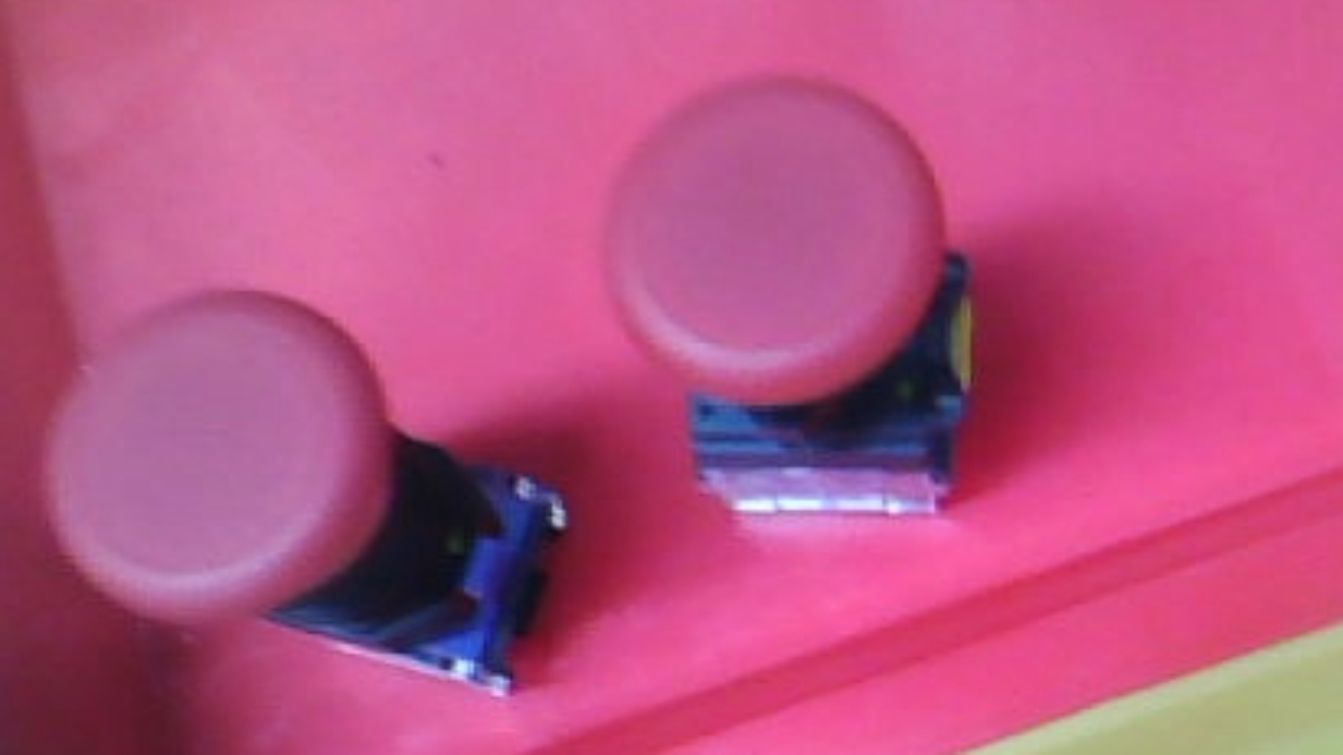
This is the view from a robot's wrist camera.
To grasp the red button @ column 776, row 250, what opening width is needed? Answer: Something like 1.5in.
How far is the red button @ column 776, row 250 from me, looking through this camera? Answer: Roughly 7.0in.
